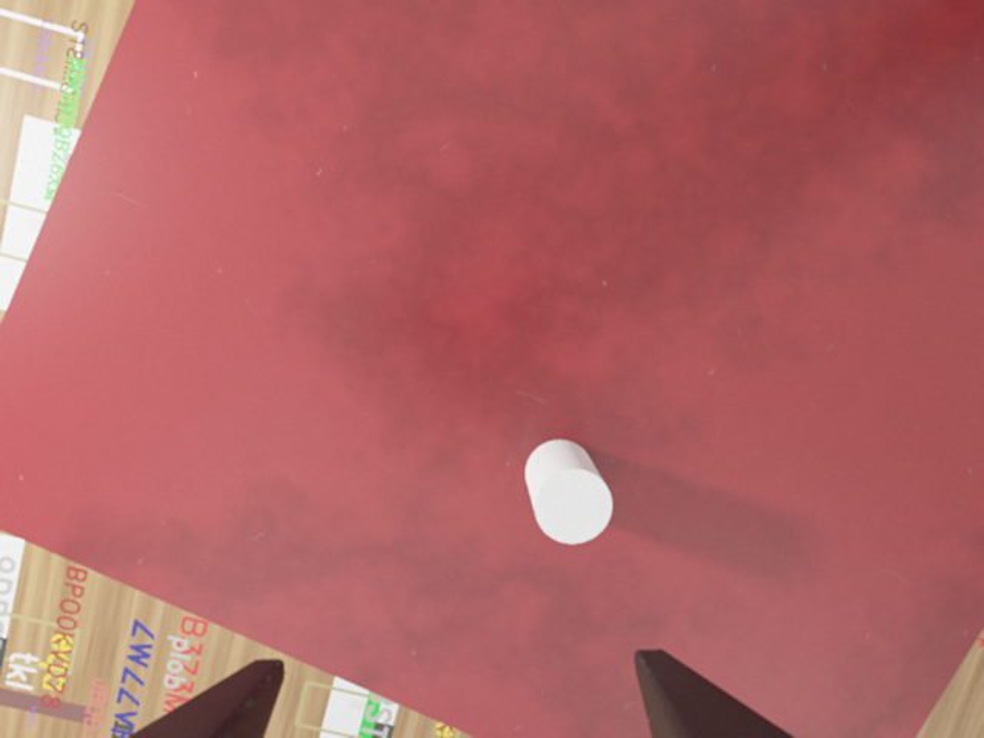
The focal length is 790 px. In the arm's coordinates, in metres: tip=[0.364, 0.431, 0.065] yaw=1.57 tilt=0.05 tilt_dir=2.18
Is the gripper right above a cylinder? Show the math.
Cylinder: pixel (568, 492)
Where the gripper would land: (461, 457)
Gap right in the picture: about 0.038 m
Gap up in the picture: about -0.003 m
Picture right, in the arm's axes = (cos(yaw), sin(yaw)) = (cos(1.57), sin(1.57)) = (0.001, 1.000)
Picture up, in the arm's axes = (-sin(yaw), cos(yaw)) = (-1.000, 0.001)
Move = gap right * picture right + gap up * picture up = 0.038 * (0.001, 1.000) + (-0.003) * (-1.000, 0.001) = (0.003, 0.038) m
New position = tip + move = (0.364, 0.431) + (0.003, 0.038) = (0.367, 0.469) m
Length of the move = sqrt(0.003^2 + 0.038^2) = 0.038 m
Lined up (within 0.02 m)? 0.038 >= 0.02, so no
